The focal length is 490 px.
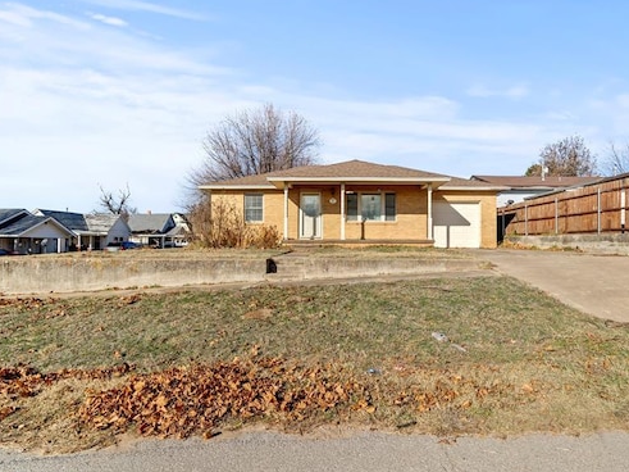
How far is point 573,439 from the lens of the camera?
12.5 feet

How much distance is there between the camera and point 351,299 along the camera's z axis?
8.46 metres

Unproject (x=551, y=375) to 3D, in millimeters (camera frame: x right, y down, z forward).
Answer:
(2520, 1479, 5063)

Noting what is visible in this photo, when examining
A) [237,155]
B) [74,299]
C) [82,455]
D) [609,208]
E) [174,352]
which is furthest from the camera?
[237,155]

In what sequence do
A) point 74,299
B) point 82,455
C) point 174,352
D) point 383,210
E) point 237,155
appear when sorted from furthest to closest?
point 237,155
point 383,210
point 74,299
point 174,352
point 82,455

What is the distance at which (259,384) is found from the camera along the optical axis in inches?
199

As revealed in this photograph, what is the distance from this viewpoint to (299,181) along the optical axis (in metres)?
19.1

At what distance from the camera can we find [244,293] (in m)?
9.27

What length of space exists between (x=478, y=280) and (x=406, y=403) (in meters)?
6.06

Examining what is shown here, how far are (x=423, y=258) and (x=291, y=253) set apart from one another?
382 centimetres

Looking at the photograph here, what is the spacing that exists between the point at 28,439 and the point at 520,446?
396 centimetres

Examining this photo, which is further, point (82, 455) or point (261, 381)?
point (261, 381)

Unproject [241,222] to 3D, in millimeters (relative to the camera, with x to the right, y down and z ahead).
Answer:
(-2823, -523, 19358)

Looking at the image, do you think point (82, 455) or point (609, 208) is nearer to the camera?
point (82, 455)

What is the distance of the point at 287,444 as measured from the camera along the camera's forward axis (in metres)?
3.88

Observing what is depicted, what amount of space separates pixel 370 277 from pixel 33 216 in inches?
1821

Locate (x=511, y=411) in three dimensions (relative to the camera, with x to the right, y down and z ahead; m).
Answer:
(1.78, 1.57, 4.31)

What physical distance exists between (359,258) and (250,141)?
2911 centimetres

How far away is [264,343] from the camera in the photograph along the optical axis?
645 cm

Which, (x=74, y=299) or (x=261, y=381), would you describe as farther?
(x=74, y=299)

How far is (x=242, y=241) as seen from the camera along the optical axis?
18170mm

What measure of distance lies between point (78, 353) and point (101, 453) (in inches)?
121

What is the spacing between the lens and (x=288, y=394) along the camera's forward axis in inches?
188
